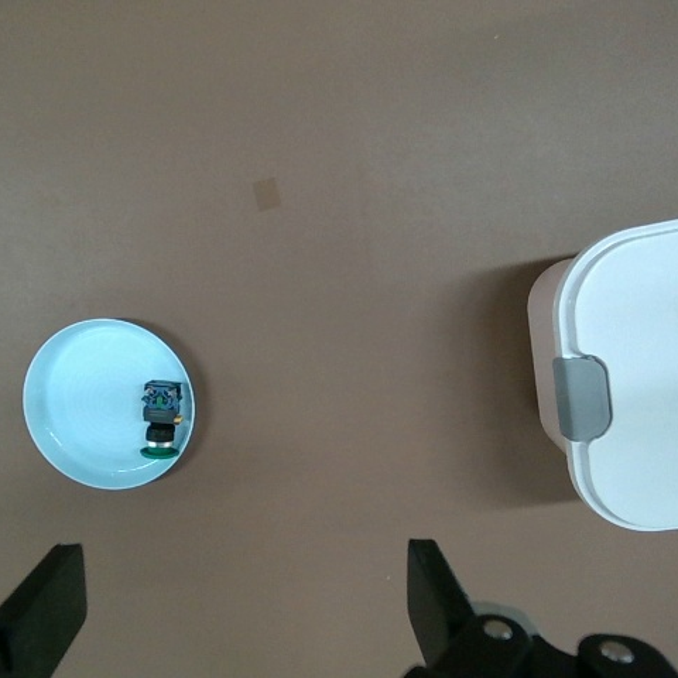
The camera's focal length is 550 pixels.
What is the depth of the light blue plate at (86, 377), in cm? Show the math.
Physical size ≈ 18.3 cm
Edges: (108, 319), (108, 488)
Apparent size = 488 − 319 = 169 px
Depth = focal length × physical size / apparent size = 550 × 18.3 / 169 = 59.6 cm
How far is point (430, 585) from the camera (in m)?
0.123
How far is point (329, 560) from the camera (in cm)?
60.6
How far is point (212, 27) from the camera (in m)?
0.537
